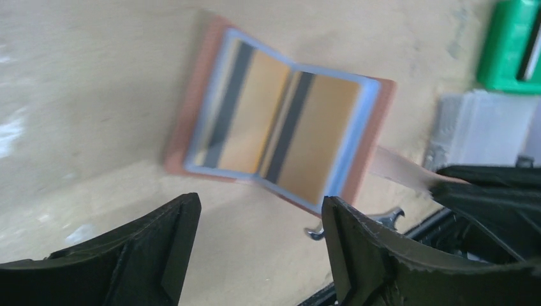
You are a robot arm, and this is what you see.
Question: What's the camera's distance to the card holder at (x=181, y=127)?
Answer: 18.4 centimetres.

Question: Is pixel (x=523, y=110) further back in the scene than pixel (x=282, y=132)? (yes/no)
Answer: Yes.

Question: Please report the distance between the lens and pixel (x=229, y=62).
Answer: 18.9 centimetres.

